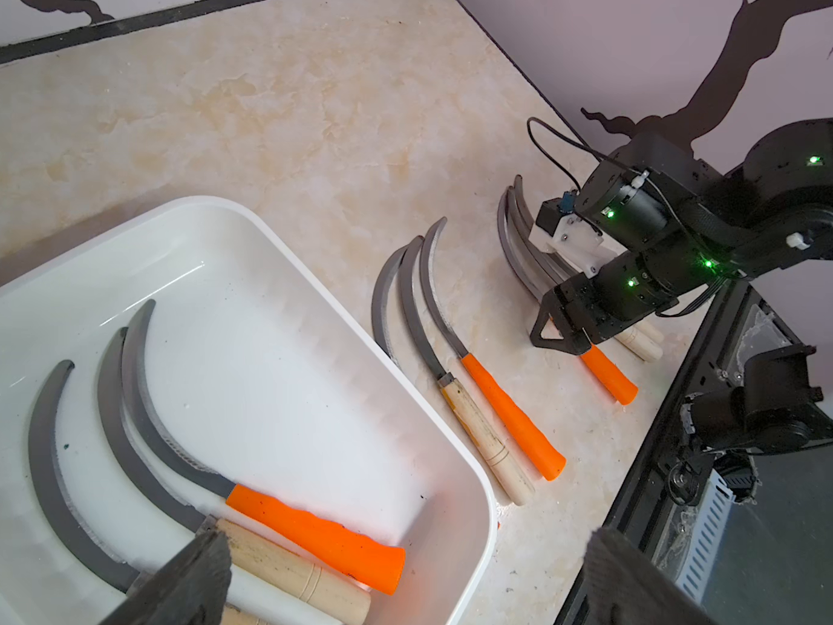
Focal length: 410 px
What distance lies between the tray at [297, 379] and the tips of the gripper? Give it in mm. 285 millimetres
